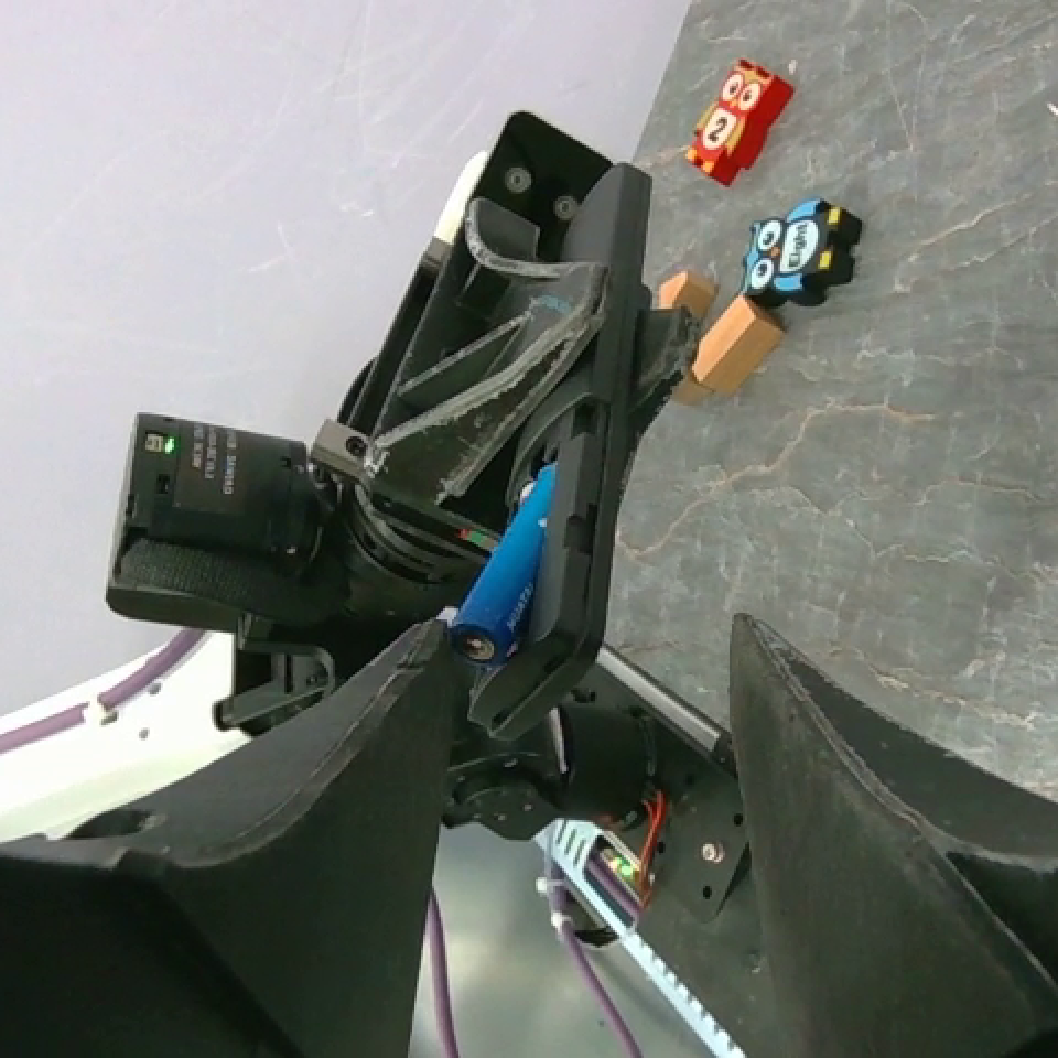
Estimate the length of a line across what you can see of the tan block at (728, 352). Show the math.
Physical span: about 5.4 cm
Opposite edges: (700, 385), (764, 312)
Apparent span = sqrt((764 - 700)^2 + (385 - 312)^2) = 97 px
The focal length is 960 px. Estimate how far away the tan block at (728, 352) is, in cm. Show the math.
Distance from the camera = focal length * physical span / apparent span = 960 * 5.4 / 97 = 53.4 cm
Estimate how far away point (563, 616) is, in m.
0.15
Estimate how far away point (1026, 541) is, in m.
0.39
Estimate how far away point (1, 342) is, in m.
0.59
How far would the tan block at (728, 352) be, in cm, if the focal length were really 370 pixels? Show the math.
Distance from the camera = focal length * physical span / apparent span = 370 * 5.4 / 97 = 20.6 cm
